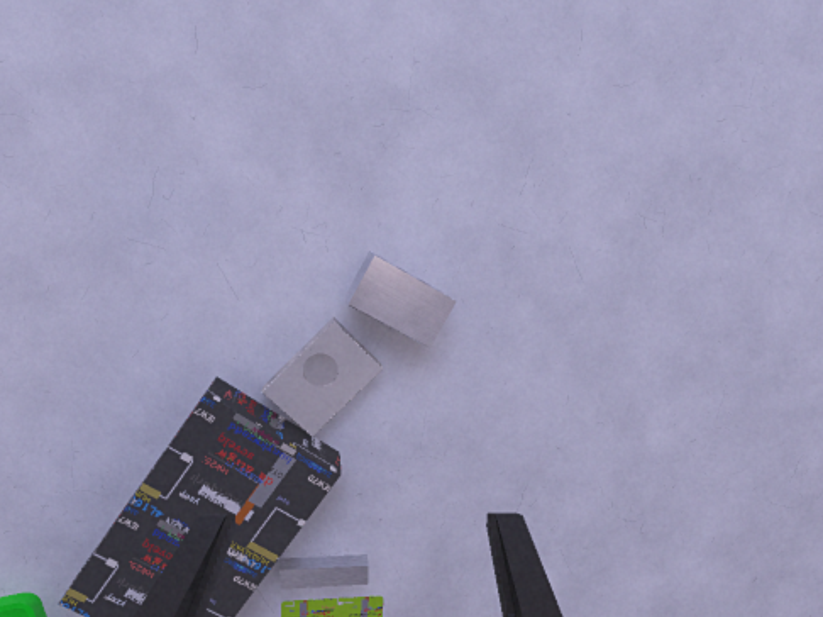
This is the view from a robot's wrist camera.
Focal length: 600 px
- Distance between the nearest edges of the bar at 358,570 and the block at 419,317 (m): 0.192 m
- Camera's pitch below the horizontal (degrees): 77 degrees
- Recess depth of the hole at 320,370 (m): 0.004 m
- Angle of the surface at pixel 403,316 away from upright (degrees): 90 degrees
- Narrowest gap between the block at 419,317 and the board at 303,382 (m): 0.018 m
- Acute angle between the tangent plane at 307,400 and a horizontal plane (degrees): 0 degrees
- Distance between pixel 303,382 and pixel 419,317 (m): 0.099 m
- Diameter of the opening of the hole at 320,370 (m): 0.026 m
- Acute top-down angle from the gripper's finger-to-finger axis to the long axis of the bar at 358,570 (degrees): 2 degrees
